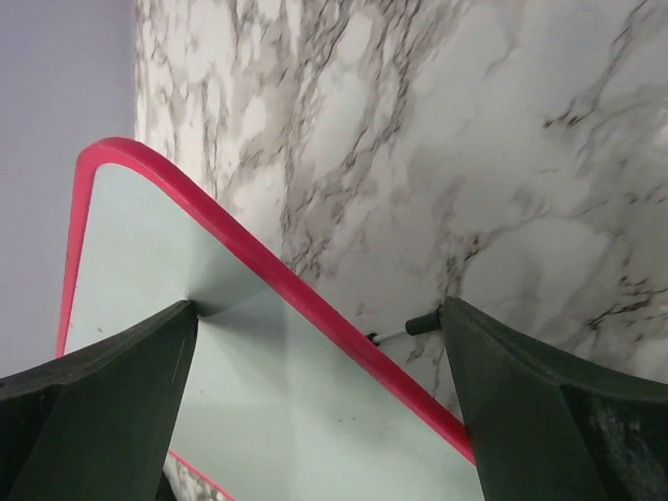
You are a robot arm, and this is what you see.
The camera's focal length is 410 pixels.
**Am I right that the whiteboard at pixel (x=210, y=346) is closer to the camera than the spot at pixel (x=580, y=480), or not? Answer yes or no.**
no

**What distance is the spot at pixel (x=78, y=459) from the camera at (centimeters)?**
7.9

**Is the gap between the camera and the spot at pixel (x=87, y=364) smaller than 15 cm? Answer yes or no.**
yes

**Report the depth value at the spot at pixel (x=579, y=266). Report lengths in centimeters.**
18.2

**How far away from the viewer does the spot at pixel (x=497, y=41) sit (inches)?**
7.4

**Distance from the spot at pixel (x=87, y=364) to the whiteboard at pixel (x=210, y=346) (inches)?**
2.7

